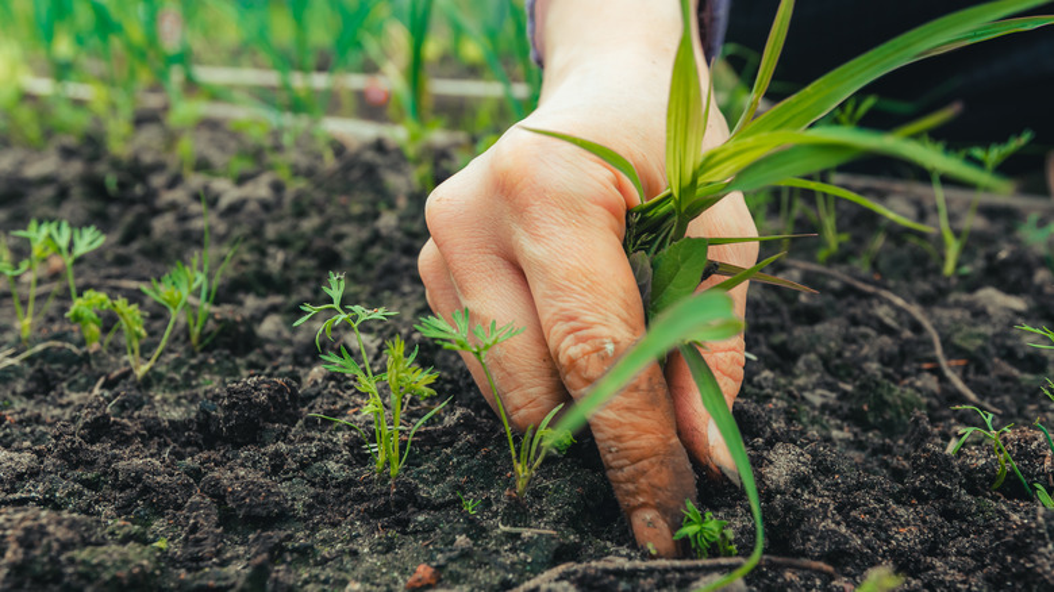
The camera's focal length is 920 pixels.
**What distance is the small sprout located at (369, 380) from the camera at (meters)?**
0.213m

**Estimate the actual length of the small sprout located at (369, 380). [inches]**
1.8in

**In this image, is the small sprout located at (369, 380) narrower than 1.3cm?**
no

